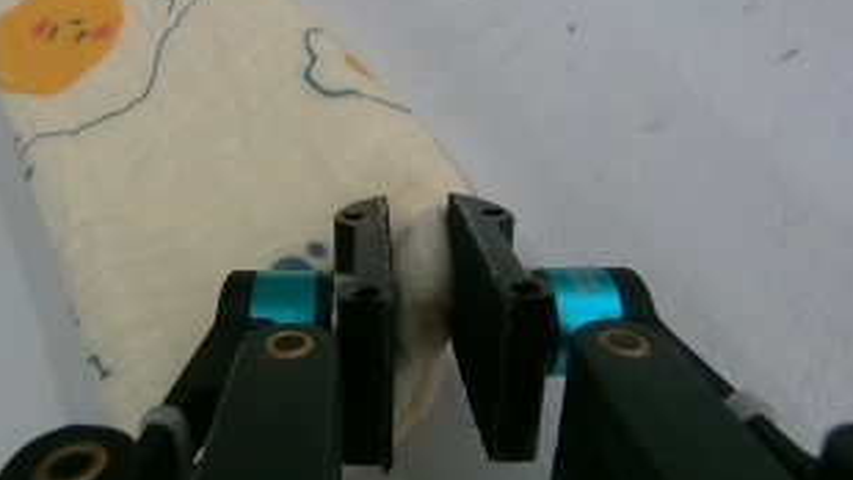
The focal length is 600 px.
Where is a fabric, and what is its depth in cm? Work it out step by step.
Location: (208, 125)
Endpoints: (42, 206), (377, 83)
Apparent size = sqrt((377 - 42)^2 + (206 - 83)^2) = 357 px
True size: about 7.5 cm
Distance from the camera = focal length * true size / apparent size = 600 * 7.5 / 357 = 12.6 cm
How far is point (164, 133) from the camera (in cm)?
13.1
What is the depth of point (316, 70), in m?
0.130
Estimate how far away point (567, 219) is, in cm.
11.8
